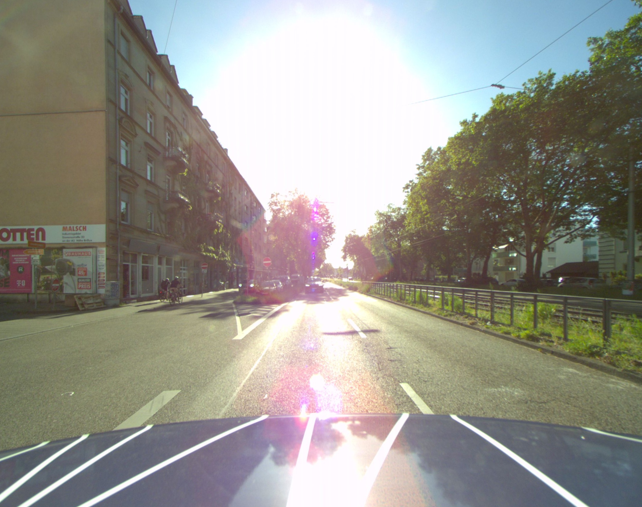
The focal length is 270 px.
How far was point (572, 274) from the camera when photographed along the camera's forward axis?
158ft

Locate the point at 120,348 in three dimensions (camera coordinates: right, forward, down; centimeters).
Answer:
(-524, 676, 246)

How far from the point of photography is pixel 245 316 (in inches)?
473

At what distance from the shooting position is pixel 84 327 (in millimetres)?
10135

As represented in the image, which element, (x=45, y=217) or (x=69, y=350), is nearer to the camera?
(x=69, y=350)

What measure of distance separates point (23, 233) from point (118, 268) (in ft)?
18.4

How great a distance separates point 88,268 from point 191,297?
31.2 ft

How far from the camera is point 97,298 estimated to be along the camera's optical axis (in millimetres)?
14129

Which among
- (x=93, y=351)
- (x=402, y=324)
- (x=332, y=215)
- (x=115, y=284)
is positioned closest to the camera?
(x=93, y=351)

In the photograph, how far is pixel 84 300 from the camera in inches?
527

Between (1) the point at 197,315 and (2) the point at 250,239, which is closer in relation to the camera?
(1) the point at 197,315

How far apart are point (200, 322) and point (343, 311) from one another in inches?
249

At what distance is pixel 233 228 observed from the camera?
131 ft

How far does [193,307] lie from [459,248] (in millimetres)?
39517

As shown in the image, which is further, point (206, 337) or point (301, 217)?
point (301, 217)

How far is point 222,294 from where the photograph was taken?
2731cm

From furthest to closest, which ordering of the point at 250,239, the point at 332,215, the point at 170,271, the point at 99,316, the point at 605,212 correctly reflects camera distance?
the point at 332,215
the point at 250,239
the point at 605,212
the point at 170,271
the point at 99,316

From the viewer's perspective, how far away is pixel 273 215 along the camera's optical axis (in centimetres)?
5544

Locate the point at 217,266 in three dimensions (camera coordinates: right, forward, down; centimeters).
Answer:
(-1241, 3203, 154)

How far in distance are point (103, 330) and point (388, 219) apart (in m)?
58.8

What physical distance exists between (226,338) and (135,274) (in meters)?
14.1

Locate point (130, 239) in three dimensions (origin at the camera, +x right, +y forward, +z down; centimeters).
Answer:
(-1193, 1687, -82)

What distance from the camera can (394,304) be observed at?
14476mm
